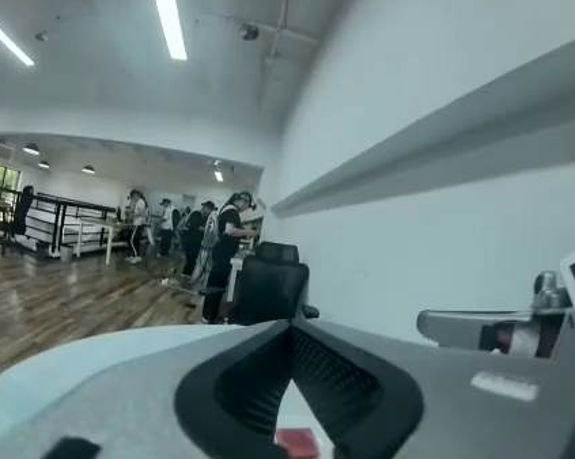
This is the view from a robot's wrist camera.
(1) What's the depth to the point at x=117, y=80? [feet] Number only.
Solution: 7.8
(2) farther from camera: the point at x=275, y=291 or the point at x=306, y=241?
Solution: point at x=306, y=241
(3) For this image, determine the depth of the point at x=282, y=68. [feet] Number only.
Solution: 6.7
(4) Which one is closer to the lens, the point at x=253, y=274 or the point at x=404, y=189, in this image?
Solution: point at x=404, y=189
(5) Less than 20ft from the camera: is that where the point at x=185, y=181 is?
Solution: Yes.
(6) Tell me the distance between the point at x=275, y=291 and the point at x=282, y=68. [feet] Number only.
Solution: 8.0
